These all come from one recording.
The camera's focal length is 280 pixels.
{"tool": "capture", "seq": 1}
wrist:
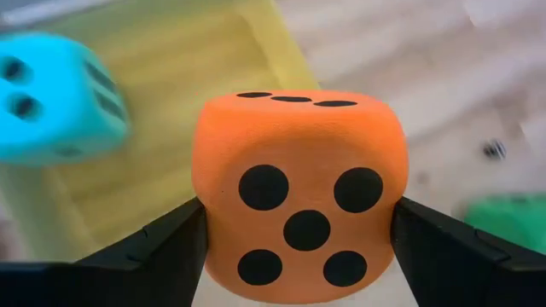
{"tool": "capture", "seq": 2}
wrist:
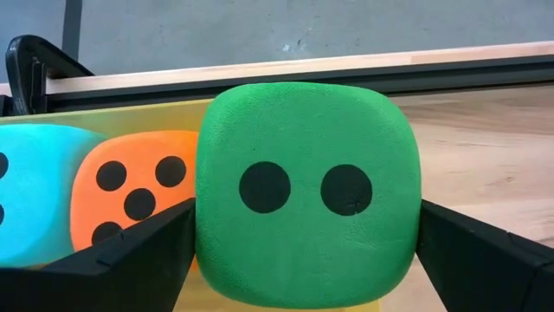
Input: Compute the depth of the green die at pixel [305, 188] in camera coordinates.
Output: 9.3 cm
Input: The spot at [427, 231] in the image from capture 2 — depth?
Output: 9.2 cm
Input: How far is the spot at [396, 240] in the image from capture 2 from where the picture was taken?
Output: 9.2 cm
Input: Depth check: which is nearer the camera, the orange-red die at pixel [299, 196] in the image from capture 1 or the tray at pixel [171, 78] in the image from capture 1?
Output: the orange-red die
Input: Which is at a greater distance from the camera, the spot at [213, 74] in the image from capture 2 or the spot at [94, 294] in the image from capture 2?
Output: the spot at [213, 74] in the image from capture 2
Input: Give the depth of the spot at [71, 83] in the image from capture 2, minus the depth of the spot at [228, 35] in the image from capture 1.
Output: -6.1 cm
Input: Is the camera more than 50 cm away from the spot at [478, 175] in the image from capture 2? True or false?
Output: false
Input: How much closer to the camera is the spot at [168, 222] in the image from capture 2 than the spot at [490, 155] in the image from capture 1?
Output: 25.2 cm
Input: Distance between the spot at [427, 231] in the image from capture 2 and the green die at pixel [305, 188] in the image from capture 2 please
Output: 4.3 cm
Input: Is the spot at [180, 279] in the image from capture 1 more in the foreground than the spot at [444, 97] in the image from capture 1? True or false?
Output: true
